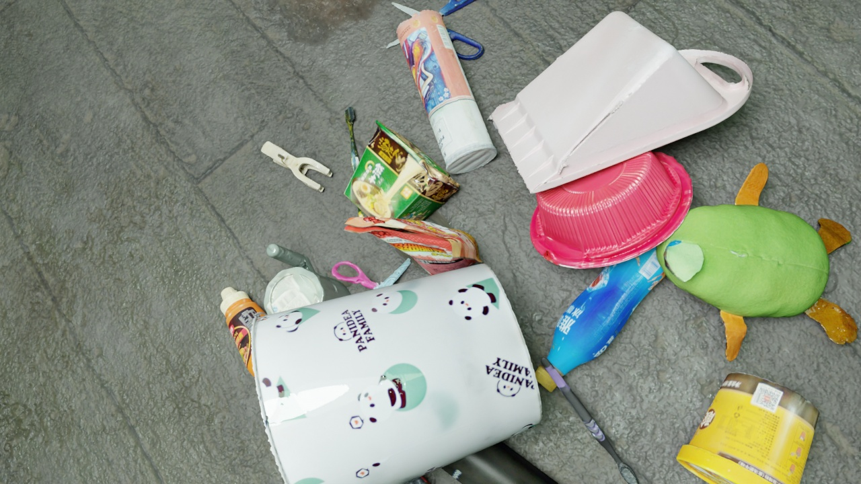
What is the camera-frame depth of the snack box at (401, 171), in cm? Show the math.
Edges: (376, 124), (459, 189)
Actual size parallel to the image plane ≈ 13.8 cm
Size in the image = √((459 − 376)² + (189 − 124)²) = 105 px
Focal length ≈ 620 px
Depth = focal length × actual size ÷ size in the image = 620 × 13.8 ÷ 105 = 81.5 cm
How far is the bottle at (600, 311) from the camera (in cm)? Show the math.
Edges: (654, 248), (543, 387)
Actual size parallel to the image plane ≈ 21.2 cm
Size in the image = √((654 − 543)² + (387 − 248)²) = 178 px
Depth = focal length × actual size ÷ size in the image = 620 × 21.2 ÷ 178 = 73.8 cm
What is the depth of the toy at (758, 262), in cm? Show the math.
Edges: (742, 185), (856, 339)
Actual size parallel to the image plane ≈ 21.4 cm
Size in the image = √((856 − 742)² + (339 − 185)²) = 192 px
Depth = focal length × actual size ÷ size in the image = 620 × 21.4 ÷ 192 = 69.1 cm
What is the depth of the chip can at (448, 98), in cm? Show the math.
Edges: (395, 3), (468, 172)
Actual size parallel to the image plane ≈ 24.9 cm
Size in the image = √((468 − 395)² + (172 − 3)²) = 184 px
Depth = focal length × actual size ÷ size in the image = 620 × 24.9 ÷ 184 = 83.9 cm
